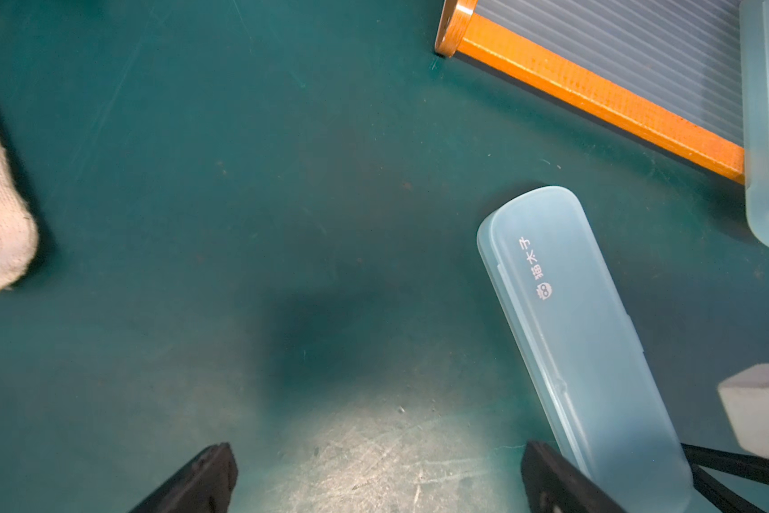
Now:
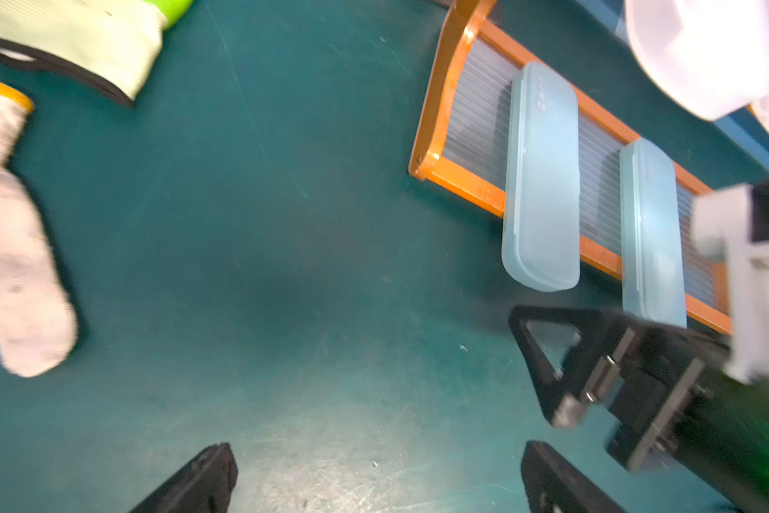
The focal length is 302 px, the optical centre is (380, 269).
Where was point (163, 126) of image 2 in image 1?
[124, 7]
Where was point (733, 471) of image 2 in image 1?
moved
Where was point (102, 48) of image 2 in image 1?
out of view
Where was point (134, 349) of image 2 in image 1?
[108, 268]
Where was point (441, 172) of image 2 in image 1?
[476, 36]
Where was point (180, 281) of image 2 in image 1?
[156, 190]
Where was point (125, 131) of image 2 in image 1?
[80, 15]
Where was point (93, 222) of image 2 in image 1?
[52, 124]
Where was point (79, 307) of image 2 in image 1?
[43, 218]
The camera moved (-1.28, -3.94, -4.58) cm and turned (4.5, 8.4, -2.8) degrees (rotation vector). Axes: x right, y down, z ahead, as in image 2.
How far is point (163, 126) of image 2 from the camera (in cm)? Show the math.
Match in image 1: (124, 7)
Lens distortion: small, but non-square pixels can throw off triangulation
Estimated depth ≈ 19.7 cm
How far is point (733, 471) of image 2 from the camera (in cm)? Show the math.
Match in image 1: it moved, so can't triangulate
Estimated depth ≈ 12.6 cm
